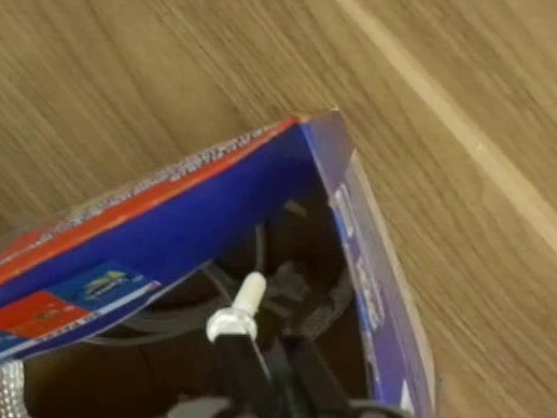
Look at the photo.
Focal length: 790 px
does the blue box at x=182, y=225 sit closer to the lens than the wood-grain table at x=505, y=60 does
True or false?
true

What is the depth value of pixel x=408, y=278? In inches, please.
17.9 inches

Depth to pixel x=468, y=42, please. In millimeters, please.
428 millimeters

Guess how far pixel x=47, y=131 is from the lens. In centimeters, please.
47.3 centimeters

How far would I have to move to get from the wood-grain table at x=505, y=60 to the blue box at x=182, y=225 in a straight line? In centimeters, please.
23.5 centimeters

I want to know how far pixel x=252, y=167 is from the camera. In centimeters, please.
23.7 centimeters

